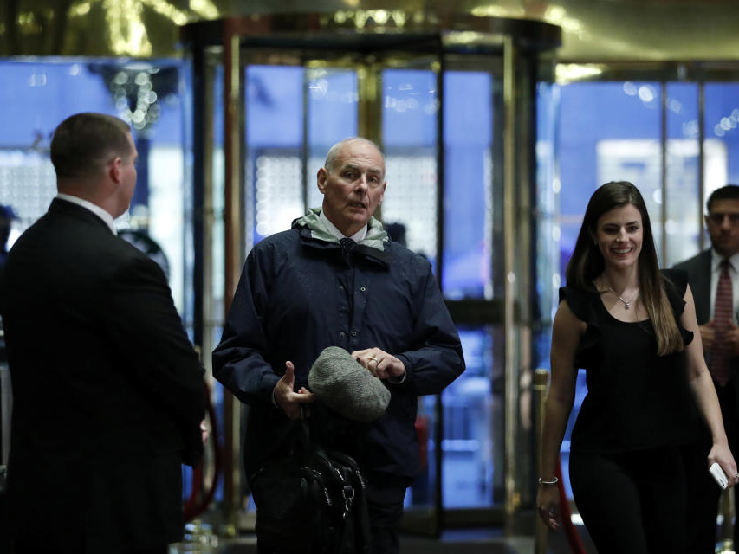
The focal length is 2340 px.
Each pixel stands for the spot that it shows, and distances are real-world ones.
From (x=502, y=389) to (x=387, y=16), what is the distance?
7.82 feet

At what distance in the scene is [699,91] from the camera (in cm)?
1456

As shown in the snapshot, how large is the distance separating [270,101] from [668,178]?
2582 mm

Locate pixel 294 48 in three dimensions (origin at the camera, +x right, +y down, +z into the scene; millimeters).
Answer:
(-451, -1367, 14019)

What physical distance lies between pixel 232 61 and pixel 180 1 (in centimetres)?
72

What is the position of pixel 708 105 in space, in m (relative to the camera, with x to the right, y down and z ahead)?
(2.11, -1.07, 14.59)

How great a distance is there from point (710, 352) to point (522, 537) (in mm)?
3318

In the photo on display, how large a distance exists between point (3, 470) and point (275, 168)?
20.5ft

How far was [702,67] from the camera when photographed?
14480mm

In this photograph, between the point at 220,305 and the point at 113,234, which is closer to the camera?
the point at 113,234

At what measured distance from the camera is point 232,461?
45.3 ft

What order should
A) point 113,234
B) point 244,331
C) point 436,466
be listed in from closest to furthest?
point 113,234 < point 244,331 < point 436,466

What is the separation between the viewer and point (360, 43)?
13.9 meters

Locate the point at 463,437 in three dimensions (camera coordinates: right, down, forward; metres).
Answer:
(0.57, 0.98, 14.21)

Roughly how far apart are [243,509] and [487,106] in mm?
2829

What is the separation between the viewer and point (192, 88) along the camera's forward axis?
14077 millimetres

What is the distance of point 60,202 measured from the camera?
605 centimetres

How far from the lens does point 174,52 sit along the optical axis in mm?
14258

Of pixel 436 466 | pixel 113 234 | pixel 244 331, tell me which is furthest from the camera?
pixel 436 466

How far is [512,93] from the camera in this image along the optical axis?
46.2ft

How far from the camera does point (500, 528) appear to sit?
14222 millimetres

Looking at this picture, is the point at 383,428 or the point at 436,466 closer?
the point at 383,428
